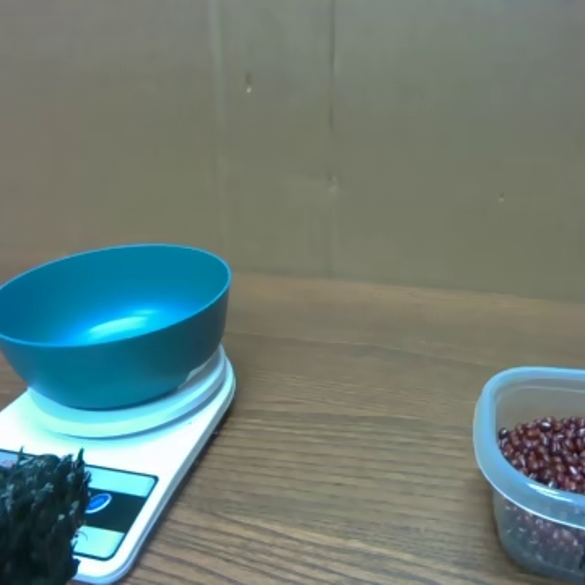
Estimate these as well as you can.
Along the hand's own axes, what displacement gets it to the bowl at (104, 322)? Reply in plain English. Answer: You'd move 20.3 cm left, 13.7 cm down and 31.7 cm forward.
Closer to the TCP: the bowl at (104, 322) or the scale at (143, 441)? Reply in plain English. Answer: The scale — that one's closer.
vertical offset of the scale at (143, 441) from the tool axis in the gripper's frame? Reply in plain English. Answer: The gripper should go 16.2 cm down.
